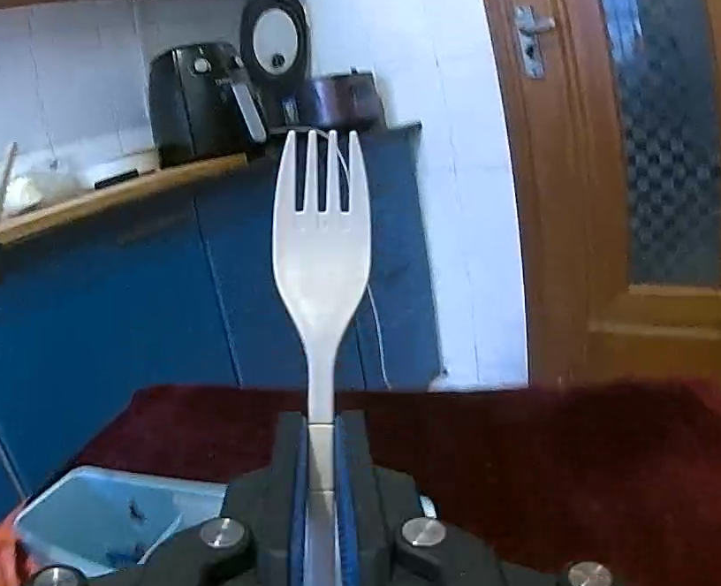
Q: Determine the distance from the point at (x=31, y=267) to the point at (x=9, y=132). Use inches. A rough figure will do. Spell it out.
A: twenty-four inches
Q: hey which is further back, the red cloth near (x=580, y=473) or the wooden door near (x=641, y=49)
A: the wooden door
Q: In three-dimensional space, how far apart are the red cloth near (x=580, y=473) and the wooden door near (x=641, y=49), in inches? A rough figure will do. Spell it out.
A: forty-four inches
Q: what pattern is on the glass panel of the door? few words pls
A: small checkered pattern
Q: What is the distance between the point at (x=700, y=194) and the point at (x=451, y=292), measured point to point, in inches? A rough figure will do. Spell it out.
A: thirty-one inches
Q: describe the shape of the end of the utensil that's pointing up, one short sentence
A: It's a rounded head that splits into four straight tines.
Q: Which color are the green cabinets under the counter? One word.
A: Blue, not green
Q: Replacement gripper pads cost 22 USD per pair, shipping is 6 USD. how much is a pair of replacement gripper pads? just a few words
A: 22 USD per pair
